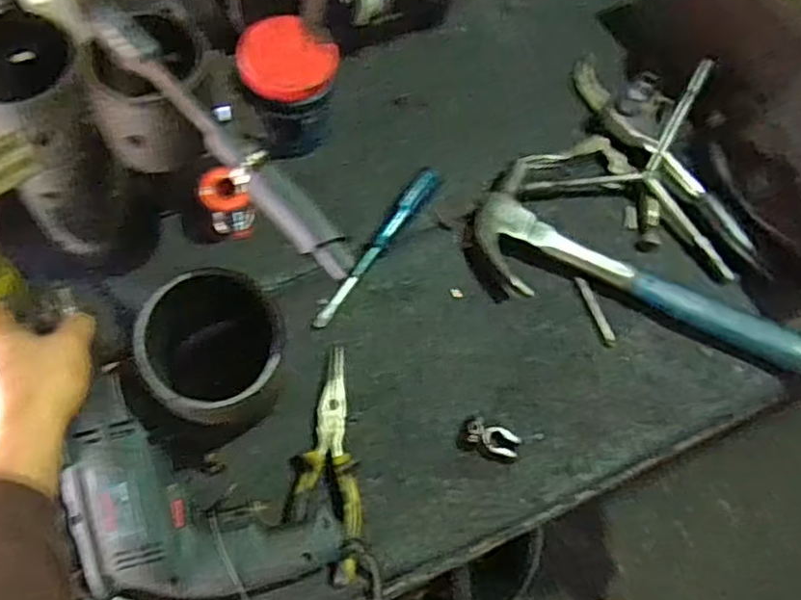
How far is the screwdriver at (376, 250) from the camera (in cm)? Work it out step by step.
Edges: (436, 171), (312, 323)
True span across the view ≈ 19.2 cm
Apparent span = √((436 - 312)² + (323 - 171)²) = 196 px
Focal length ≈ 660 px
Depth = focal length × true span / apparent span = 660 × 19.2 / 196 = 64.7 cm
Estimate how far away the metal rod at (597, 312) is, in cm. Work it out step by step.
Edges: (579, 277), (611, 347)
True span across the view ≈ 7.4 cm
Apparent span = √((611 - 579)² + (347 - 277)²) = 77 px
Depth = focal length × true span / apparent span = 660 × 7.4 / 77 = 63.4 cm
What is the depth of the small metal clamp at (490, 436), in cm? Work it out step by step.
Edges: (459, 429), (519, 451)
True span across the view ≈ 5.7 cm
Apparent span = √((519 - 459)² + (451 - 429)²) = 64 px
Depth = focal length × true span / apparent span = 660 × 5.7 / 64 = 58.8 cm
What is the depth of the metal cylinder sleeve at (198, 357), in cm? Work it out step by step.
Edges: (207, 268), (207, 426)
True span across the view ≈ 13.2 cm
Apparent span = 426 - 268 = 158 px
Depth = focal length × true span / apparent span = 660 × 13.2 / 158 = 55.1 cm
